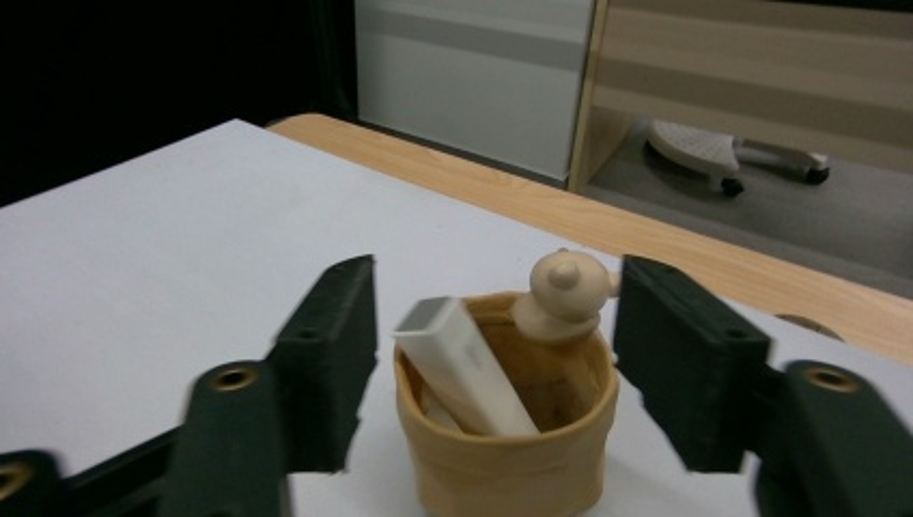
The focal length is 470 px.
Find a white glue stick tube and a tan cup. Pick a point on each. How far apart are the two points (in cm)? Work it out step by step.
White glue stick tube: pixel (438, 337), depth ≈ 15.1 cm
Tan cup: pixel (498, 477), depth ≈ 14.5 cm
Gap across the image ≈ 4.7 cm
Depth gap = 15.1 - 14.5 = 0.6 cm
Distance = √(gap across the image² + depth gap²) = √(4.7² + 0.6²) = 4.7 cm
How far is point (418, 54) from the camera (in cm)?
146.8
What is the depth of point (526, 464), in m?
0.141
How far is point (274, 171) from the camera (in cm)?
41.8
